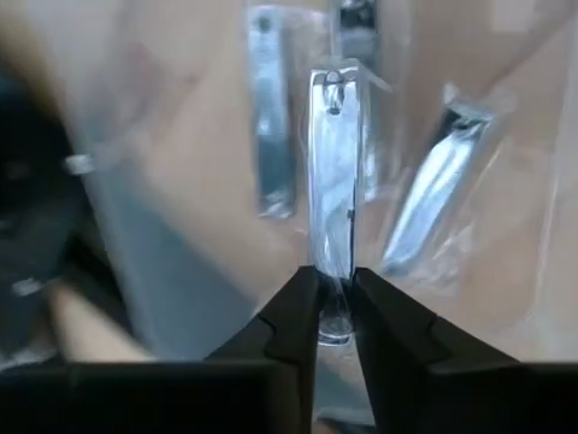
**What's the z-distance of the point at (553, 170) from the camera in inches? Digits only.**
5.7

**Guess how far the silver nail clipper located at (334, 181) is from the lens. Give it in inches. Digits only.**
4.3

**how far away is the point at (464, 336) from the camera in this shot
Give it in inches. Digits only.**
2.6

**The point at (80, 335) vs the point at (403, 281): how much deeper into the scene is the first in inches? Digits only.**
4.6

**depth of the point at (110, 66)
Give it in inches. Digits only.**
7.7

